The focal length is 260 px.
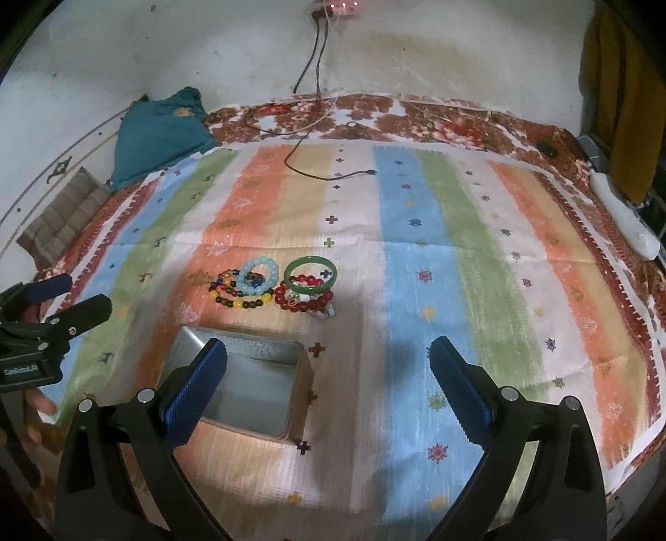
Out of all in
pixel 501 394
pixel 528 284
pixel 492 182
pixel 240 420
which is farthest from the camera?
pixel 492 182

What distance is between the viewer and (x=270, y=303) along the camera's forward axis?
0.333m

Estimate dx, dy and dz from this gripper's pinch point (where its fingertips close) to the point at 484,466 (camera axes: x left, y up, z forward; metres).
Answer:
(-0.039, -0.014, -0.086)

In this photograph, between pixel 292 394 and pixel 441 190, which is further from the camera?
pixel 441 190

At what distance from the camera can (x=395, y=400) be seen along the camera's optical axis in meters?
0.239

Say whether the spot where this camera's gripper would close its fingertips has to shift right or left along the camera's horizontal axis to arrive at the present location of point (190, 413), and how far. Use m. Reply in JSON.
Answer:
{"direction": "left", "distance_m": 0.051}

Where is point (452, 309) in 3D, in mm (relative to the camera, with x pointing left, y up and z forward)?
(-159, -49, 310)

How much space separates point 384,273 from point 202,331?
24.5 cm

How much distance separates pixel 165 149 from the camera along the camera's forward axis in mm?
655

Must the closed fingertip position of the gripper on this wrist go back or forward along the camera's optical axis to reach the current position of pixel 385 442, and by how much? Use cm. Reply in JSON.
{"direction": "forward", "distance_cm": 8.0}

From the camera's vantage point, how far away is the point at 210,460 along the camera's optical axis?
19.2 cm

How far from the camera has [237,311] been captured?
12.78 inches

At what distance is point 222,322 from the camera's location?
1.027ft

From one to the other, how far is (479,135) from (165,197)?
977mm

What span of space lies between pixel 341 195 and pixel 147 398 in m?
0.465

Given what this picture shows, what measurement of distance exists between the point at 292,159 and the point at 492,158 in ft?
1.916

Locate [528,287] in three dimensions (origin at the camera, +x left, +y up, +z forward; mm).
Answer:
(-313, -24, 322)

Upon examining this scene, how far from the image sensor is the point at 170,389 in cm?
6.9

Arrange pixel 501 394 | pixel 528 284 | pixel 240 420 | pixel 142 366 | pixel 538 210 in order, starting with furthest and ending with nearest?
pixel 538 210
pixel 528 284
pixel 142 366
pixel 240 420
pixel 501 394

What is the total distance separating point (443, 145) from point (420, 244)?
477mm

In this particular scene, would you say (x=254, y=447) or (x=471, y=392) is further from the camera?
(x=254, y=447)

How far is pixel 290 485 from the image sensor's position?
179mm

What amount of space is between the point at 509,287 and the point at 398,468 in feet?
0.984

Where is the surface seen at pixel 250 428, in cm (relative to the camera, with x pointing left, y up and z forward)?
(8.7, -16.6, 22.7)

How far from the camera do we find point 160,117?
0.706 m

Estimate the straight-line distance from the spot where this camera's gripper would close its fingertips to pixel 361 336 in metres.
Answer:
0.171

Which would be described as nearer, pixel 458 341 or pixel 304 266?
pixel 458 341
